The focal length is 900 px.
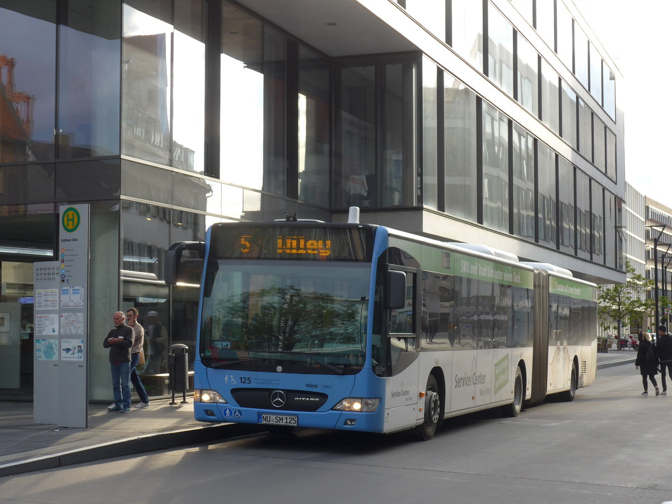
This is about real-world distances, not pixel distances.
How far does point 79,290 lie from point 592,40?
4326 cm

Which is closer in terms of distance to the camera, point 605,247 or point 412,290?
point 412,290

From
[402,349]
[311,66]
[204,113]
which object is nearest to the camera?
[402,349]

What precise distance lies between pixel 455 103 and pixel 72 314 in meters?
18.2

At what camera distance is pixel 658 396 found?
23.8m

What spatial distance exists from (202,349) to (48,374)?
2.81 metres

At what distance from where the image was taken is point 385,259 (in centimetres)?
1135

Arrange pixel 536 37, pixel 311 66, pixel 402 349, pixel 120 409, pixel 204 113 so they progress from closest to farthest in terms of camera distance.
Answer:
pixel 402 349
pixel 120 409
pixel 204 113
pixel 311 66
pixel 536 37

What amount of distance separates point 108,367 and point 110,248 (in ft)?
7.35

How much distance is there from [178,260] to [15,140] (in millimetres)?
8086

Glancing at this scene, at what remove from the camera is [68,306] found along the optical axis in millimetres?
12844

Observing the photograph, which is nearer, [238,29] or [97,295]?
[97,295]

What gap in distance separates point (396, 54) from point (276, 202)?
6.11m

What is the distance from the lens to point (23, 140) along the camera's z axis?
698 inches

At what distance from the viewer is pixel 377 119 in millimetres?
25922

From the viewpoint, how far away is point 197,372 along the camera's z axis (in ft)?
38.2

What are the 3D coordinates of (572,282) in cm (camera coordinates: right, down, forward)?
(593, 77, 2269)

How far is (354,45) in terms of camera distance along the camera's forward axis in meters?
25.0

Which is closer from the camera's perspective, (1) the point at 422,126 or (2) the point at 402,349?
(2) the point at 402,349

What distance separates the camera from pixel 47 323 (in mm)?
13008

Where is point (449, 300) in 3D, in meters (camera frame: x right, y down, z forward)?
(1.72, 0.73, 13.66)

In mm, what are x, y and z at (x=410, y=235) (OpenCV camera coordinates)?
(1029, -227, 12422)

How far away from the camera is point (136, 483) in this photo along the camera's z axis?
8.93 meters
